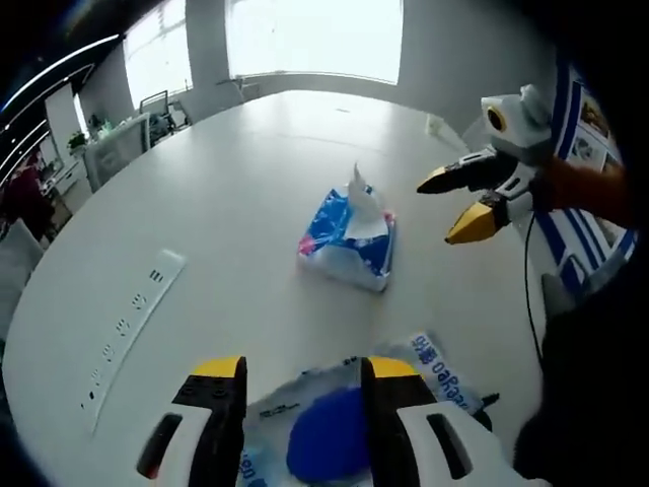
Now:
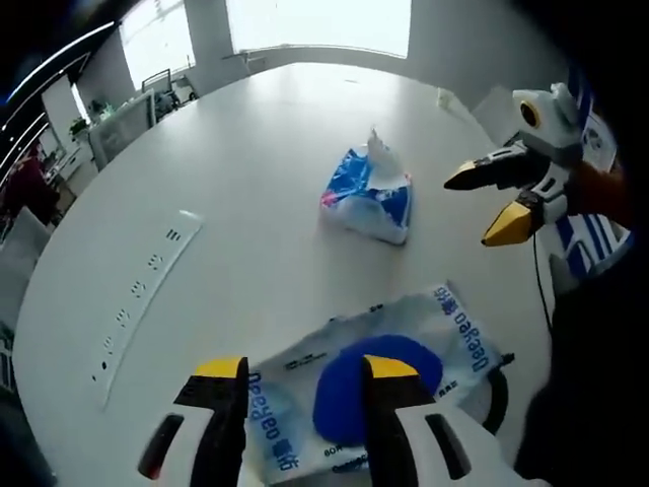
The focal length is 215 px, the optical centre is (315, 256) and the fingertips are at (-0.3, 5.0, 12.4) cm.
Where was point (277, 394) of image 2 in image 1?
[253, 437]
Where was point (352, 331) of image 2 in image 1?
[325, 383]
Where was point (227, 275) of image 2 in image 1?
[206, 321]
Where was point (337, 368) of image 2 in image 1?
[310, 417]
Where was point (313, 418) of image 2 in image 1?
[287, 462]
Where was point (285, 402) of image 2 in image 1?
[260, 446]
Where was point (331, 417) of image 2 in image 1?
[305, 460]
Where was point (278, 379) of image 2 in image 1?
[255, 424]
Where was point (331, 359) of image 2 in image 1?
[304, 409]
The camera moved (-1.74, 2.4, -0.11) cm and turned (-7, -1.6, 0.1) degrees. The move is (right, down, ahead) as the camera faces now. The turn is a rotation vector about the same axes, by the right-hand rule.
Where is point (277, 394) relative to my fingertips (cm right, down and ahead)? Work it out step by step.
Match in image 1: (253, 437)
Lens distortion: too large to triangulate
Estimated depth ≈ 14.2 cm
Right of the camera ≈ -3.0 cm
Down from the camera ≈ 10.8 cm
Offset = (right, down, depth) - fingertips = (-3.0, 10.8, 14.2) - (-0.3, 5.0, 12.4) = (-2.7, 5.8, 1.8) cm
Would the fingertips close on that exact spot? no
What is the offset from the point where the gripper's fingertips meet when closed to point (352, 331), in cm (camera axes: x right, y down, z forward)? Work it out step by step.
Match in image 1: (325, 383)
Lens distortion: significant, but it mostly cancels in the depth
Without the rotation = (325, 383) rotated by (7, 1.6, -0.1) degrees = (330, 350)
Disparity in x = 330 - 352 = -22 px
Pixels from centre = 330 - 315 = 15 px
Depth = (focal length · move right - pixels from centre · move ahead) / disparity = (215 · (-1.74) - 15 · (-0.11)) / (-22) = (-374.1 - (-1.65)) / (-22) = -372.45 / (-22) = 16.9 cm
Right of the camera ≈ 3.1 cm
Down from the camera ≈ 6.2 cm
Offset = (right, down, depth) - fingertips = (3.1, 6.2, 16.9) - (-0.3, 5.0, 12.4) = (3.4, 1.2, 4.5) cm
Would the fingertips close on that exact spot? no
